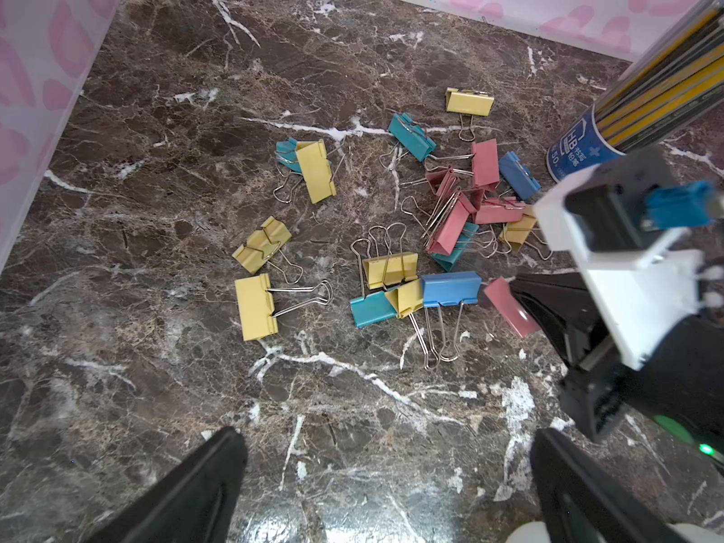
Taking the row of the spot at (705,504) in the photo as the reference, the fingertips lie above it.
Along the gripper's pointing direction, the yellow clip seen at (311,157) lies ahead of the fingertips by 23 cm.
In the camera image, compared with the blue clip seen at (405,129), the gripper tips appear lower.
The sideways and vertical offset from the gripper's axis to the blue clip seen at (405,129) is 2 cm to the right and 7 cm up.
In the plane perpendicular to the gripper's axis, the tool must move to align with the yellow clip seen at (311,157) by 7 cm to the left and 5 cm up.
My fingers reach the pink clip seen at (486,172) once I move 11 cm to the right, 3 cm up and 28 cm forward.
